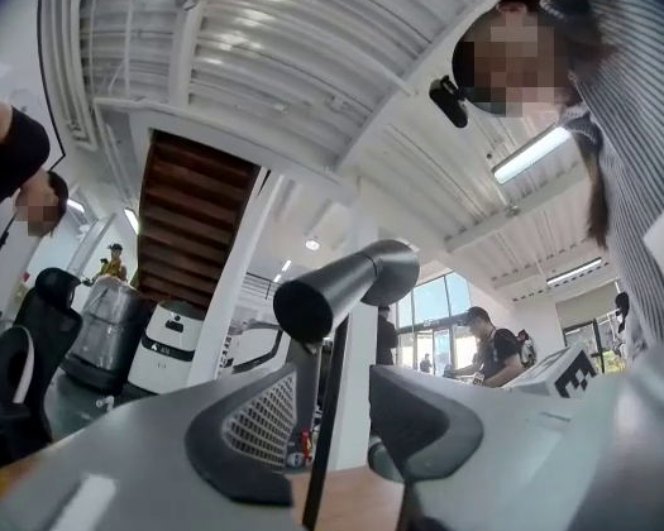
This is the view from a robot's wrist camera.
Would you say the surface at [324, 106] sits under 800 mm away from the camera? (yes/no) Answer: no
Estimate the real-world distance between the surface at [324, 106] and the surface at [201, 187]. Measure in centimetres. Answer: 145.8 cm
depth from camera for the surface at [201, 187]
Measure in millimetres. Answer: 1734 mm
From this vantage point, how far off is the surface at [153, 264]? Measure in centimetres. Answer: 207.3 cm
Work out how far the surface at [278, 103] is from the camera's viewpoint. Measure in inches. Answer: 51.9 in
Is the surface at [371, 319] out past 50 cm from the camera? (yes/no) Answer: yes
